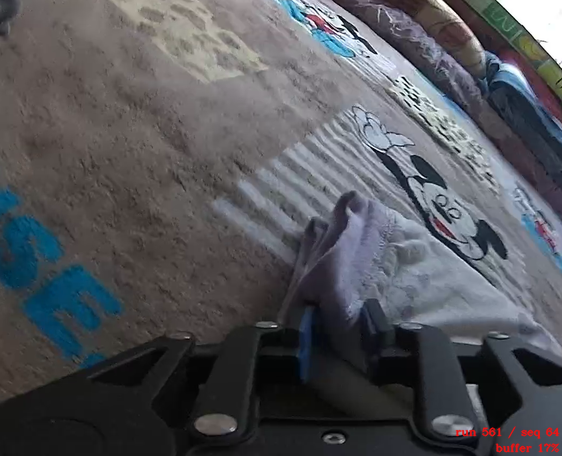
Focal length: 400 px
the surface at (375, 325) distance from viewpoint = 12 cm
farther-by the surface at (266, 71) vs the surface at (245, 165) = 13 cm
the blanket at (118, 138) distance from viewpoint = 18 cm
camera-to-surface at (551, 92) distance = 125 cm
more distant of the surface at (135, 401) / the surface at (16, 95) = The surface at (16, 95)
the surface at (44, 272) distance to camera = 12 cm
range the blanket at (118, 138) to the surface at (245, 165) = 7 cm
